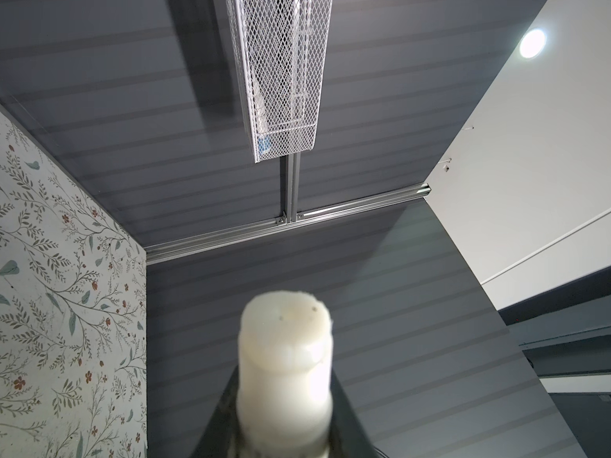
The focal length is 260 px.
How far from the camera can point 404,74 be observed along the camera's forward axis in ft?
1.818

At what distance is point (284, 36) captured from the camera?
33.0 centimetres

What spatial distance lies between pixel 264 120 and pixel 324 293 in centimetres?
50.4

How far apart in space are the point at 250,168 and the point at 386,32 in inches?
14.45

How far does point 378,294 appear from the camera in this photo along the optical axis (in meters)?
0.771

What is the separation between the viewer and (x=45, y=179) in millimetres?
397

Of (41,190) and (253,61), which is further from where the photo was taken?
(41,190)

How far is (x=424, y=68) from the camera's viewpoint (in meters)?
0.558

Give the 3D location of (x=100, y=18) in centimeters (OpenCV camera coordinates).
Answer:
(-27.7, -26.6, 33.0)

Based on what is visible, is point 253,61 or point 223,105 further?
point 223,105

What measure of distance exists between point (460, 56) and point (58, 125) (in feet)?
2.514

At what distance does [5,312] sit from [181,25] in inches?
16.70

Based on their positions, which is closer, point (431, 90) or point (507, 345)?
point (431, 90)

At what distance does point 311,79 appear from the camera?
1.188ft

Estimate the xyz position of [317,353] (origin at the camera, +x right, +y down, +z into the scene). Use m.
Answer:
(0.002, 0.027, 0.061)

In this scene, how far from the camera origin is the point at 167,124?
18.78 inches

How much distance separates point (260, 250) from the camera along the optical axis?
81.3 cm

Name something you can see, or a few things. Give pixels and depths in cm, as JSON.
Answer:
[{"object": "uncapped glue stick", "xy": [284, 360], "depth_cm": 5.8}]
